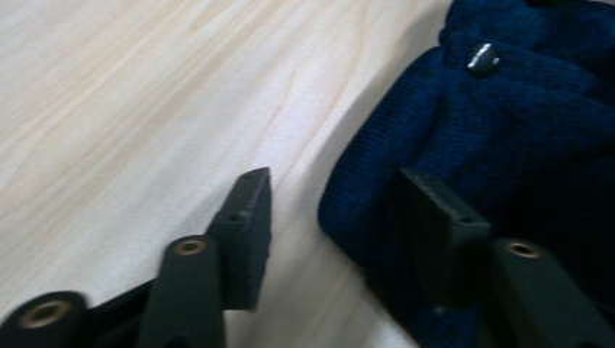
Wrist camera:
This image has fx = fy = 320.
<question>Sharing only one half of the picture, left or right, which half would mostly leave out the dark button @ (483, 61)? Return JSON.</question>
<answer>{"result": "left"}</answer>
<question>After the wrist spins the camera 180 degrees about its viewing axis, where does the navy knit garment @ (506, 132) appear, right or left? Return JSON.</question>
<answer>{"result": "left"}</answer>
